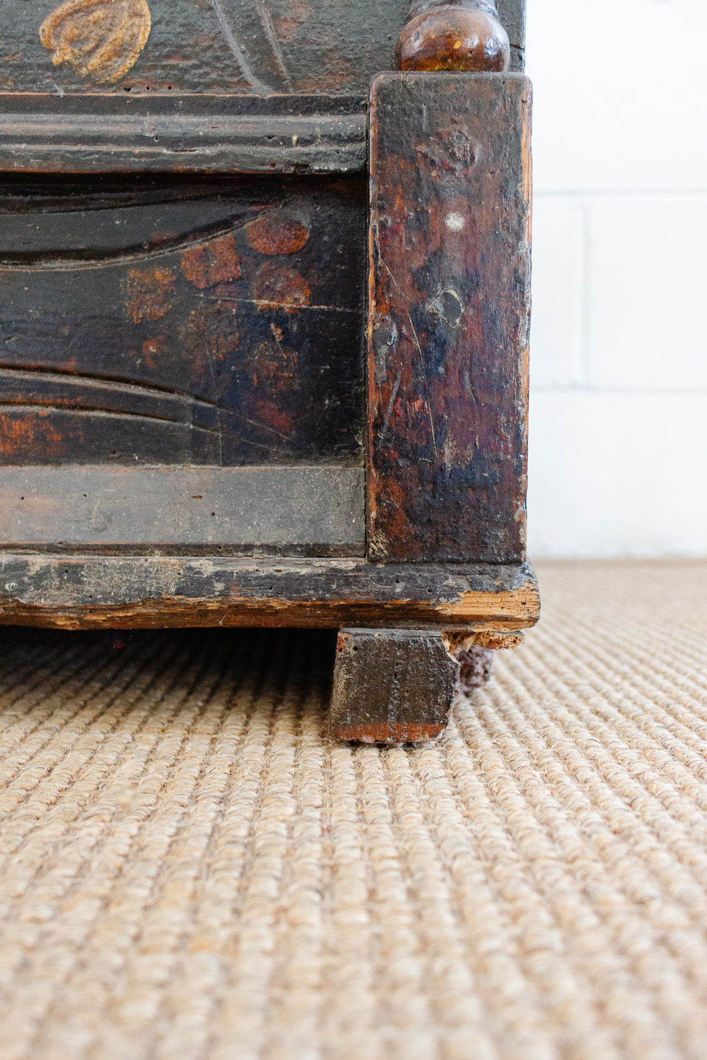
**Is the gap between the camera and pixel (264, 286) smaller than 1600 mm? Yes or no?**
Yes.

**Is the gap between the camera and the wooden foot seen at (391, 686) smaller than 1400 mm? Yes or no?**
Yes.

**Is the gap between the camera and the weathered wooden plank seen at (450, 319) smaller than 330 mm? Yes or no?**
No.

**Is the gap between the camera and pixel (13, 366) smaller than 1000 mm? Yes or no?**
Yes.

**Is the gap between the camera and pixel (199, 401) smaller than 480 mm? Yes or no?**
No.

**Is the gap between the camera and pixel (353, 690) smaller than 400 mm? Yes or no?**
No.

